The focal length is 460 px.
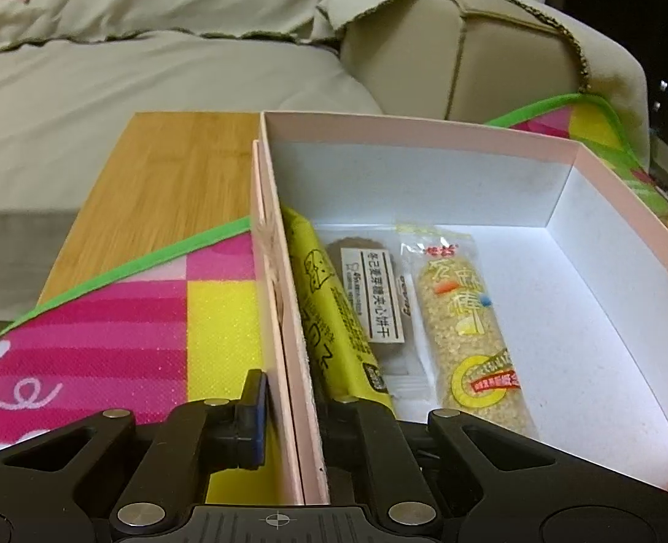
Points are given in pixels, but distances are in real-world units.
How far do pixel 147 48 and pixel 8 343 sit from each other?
70.0cm

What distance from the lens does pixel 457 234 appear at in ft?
0.800

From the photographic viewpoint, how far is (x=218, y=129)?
354 mm

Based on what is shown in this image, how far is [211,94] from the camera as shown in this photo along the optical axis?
0.568m

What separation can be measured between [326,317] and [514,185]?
0.482ft

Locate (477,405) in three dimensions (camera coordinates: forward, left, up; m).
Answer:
(0.155, -0.052, -0.047)

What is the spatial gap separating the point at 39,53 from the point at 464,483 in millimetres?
946

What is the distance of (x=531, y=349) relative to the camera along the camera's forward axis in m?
0.200

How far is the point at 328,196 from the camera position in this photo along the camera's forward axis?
226mm

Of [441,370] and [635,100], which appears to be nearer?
[441,370]

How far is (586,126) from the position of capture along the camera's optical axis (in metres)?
0.442

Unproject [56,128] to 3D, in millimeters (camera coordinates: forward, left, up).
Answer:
(460, 327, 174)

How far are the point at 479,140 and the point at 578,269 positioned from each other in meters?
0.098

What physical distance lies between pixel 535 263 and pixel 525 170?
0.169 ft

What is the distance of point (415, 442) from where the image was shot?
8.9cm

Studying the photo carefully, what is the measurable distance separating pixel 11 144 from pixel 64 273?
36.2 cm

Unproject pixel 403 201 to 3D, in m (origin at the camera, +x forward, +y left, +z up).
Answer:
(0.236, -0.036, 0.036)

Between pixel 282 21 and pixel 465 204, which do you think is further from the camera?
pixel 282 21

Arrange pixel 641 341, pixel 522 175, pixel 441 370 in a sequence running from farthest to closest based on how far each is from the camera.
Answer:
pixel 522 175, pixel 641 341, pixel 441 370

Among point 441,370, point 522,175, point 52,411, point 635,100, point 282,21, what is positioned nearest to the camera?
point 52,411

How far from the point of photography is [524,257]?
9.68 inches

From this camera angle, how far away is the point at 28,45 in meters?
0.732

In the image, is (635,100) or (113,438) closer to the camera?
(113,438)
